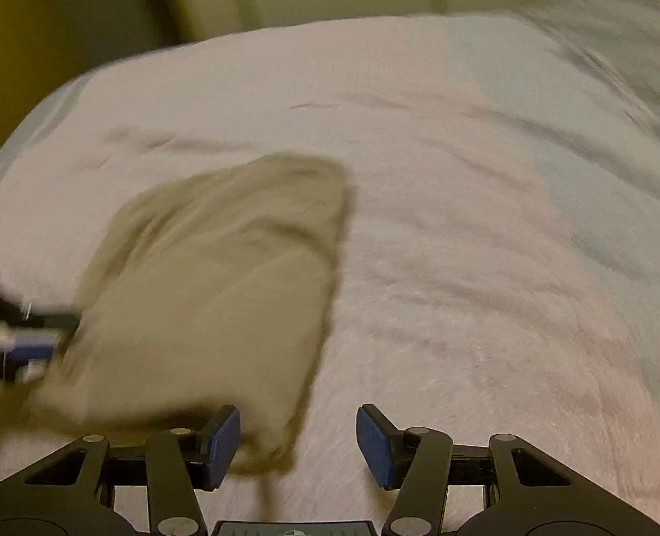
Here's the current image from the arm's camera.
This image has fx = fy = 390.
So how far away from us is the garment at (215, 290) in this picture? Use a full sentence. The garment at (215, 290) is at a depth of 26.7 centimetres.
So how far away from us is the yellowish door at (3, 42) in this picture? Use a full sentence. The yellowish door at (3, 42) is at a depth of 117.2 centimetres.
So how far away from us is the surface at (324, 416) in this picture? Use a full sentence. The surface at (324, 416) is at a depth of 19.7 centimetres.
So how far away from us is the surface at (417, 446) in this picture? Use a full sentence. The surface at (417, 446) is at a depth of 9.2 centimetres.
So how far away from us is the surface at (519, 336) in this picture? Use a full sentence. The surface at (519, 336) is at a depth of 21.0 centimetres.
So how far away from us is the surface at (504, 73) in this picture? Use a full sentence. The surface at (504, 73) is at a depth of 48.2 centimetres.
